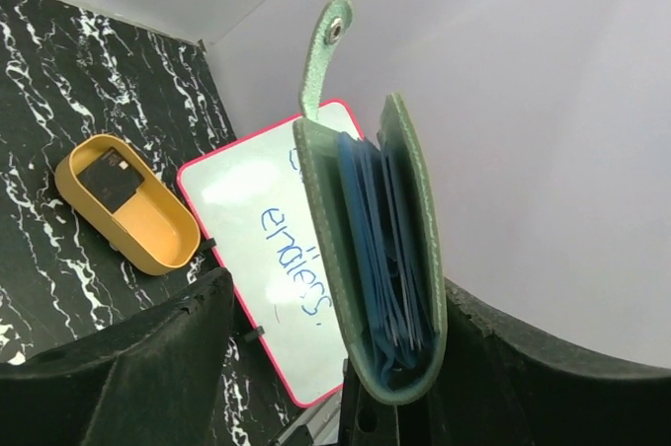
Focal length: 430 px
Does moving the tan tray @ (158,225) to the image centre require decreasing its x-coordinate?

no

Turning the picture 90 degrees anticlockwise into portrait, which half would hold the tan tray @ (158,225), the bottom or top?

bottom

